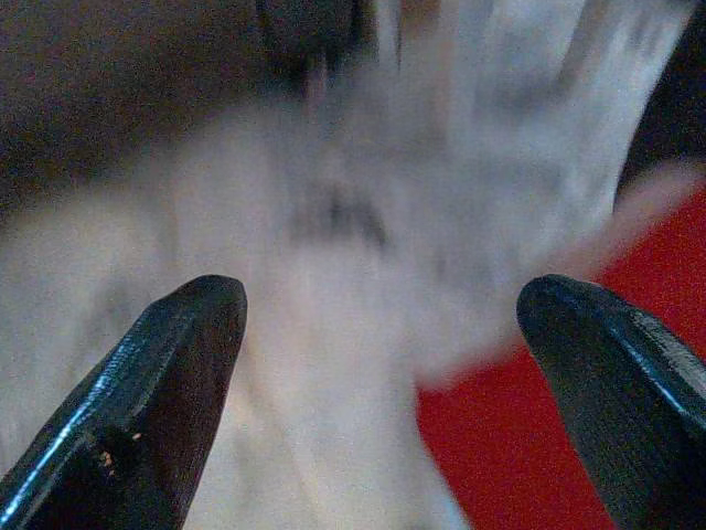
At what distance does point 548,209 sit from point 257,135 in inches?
22.80

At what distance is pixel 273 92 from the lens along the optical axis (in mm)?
941

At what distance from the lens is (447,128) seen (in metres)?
0.820

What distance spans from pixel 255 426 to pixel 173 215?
43.2 centimetres

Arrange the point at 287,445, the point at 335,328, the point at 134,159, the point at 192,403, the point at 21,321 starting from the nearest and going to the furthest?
the point at 192,403 < the point at 287,445 < the point at 335,328 < the point at 21,321 < the point at 134,159

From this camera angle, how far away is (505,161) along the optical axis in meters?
0.831

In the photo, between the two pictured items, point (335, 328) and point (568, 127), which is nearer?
point (335, 328)

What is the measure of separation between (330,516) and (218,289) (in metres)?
0.643

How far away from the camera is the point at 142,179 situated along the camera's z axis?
89.8cm

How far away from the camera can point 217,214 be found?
0.849m

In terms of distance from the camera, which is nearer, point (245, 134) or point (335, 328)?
point (335, 328)

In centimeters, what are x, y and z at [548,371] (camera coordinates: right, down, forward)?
(4.1, 2.3, 9.3)

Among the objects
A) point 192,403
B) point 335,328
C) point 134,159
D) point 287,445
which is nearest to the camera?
point 192,403

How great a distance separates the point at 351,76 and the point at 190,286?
93.1 cm

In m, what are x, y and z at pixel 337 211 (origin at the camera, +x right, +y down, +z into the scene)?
(-0.033, -0.096, 0.826)

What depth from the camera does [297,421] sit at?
684 mm

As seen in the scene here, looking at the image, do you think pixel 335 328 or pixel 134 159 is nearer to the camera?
pixel 335 328

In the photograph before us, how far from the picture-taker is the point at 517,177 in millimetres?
819

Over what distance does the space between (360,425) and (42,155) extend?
718mm

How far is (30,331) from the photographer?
0.817 metres

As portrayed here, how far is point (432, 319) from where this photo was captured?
73.3cm

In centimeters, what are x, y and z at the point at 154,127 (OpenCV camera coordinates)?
(-37.8, -25.6, 83.9)

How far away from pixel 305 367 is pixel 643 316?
678 millimetres
